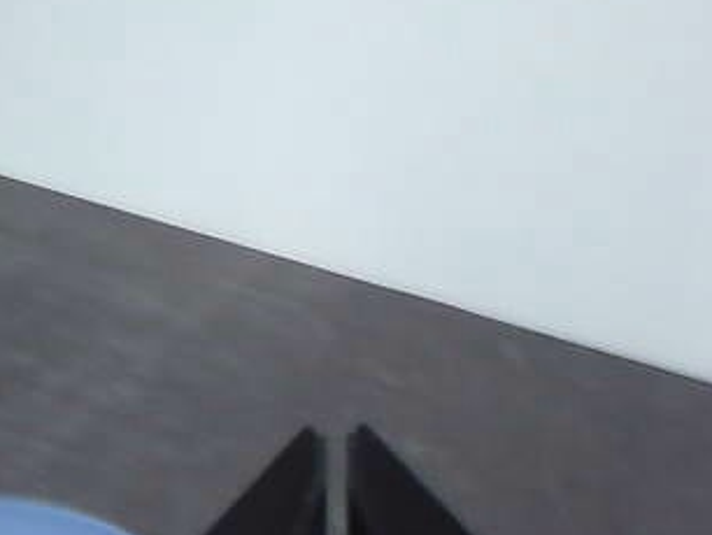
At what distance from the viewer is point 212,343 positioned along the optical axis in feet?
2.144

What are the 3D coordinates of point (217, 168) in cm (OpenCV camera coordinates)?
(-10.1, -7.2, 75.7)

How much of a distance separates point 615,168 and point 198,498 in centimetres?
33.5

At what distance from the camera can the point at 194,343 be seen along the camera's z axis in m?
0.650

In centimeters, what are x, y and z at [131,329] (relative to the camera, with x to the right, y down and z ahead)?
(-14.0, 3.8, 65.2)

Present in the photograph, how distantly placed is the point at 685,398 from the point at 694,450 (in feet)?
0.198

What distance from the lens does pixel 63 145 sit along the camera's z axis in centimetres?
78.8

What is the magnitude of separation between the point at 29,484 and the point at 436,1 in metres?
0.378

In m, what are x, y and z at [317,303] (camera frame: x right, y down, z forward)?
(-0.026, 0.025, 0.723)

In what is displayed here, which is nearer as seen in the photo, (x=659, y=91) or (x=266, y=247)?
(x=659, y=91)

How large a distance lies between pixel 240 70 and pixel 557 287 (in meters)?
0.263

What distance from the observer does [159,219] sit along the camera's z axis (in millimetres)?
795

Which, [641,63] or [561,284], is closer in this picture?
[641,63]

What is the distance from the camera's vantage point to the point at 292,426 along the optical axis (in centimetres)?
58.5

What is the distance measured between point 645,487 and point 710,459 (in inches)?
2.35

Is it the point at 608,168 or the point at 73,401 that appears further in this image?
the point at 608,168

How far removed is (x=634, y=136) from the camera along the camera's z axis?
0.658 m

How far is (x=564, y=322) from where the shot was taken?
72.1 cm

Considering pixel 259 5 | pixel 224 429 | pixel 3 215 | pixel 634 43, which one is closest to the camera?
pixel 224 429

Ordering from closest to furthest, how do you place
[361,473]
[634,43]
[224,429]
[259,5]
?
1. [361,473]
2. [224,429]
3. [634,43]
4. [259,5]

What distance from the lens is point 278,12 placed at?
2.288ft

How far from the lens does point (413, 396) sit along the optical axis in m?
0.634

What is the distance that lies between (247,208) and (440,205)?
0.145 meters
